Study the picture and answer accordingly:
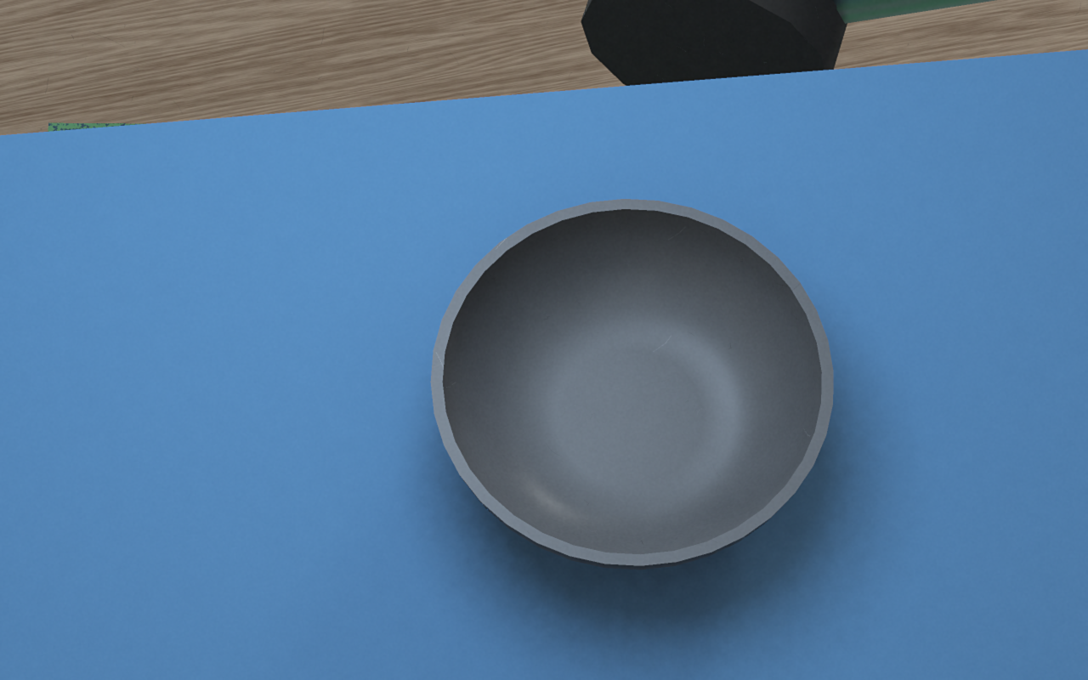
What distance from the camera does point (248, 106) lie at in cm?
221.7

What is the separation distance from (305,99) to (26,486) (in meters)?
1.466

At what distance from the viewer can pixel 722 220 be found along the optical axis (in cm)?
77.2

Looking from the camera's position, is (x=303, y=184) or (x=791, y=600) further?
(x=303, y=184)

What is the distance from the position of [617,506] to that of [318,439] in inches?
3.16

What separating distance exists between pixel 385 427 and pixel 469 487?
0.047 metres

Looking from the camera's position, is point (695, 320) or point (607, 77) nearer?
point (695, 320)

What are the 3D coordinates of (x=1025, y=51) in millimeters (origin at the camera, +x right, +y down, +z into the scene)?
(362, -217, 2239)

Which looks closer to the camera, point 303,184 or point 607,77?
point 303,184

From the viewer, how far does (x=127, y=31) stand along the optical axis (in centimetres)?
224.4

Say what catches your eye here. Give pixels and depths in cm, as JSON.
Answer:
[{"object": "bowl", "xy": [631, 383], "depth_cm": 77.9}]

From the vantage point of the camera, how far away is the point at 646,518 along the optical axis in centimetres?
76.2

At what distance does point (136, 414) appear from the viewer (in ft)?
2.557

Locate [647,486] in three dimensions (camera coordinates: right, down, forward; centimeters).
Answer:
(2.7, 3.8, 76.7)

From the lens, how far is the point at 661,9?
3.736 ft

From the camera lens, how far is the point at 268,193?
0.807 metres

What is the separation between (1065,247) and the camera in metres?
0.801

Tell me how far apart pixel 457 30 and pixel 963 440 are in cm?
150.2
